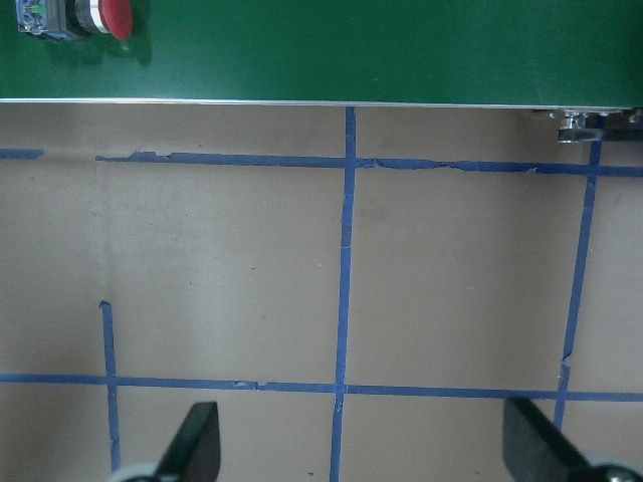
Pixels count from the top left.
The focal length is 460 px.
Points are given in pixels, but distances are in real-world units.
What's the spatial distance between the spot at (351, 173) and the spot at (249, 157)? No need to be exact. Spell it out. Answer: One hundred one millimetres.
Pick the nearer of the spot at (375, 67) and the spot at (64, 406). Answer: The spot at (375, 67).
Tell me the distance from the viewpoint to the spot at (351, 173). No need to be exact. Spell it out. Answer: Four hundred fifty-six millimetres.
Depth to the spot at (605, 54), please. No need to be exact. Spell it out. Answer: Three hundred sixty-seven millimetres.
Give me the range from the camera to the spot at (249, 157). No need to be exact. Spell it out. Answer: Four hundred fifty-four millimetres.
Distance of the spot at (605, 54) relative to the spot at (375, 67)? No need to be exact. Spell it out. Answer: One hundred eighty-three millimetres.
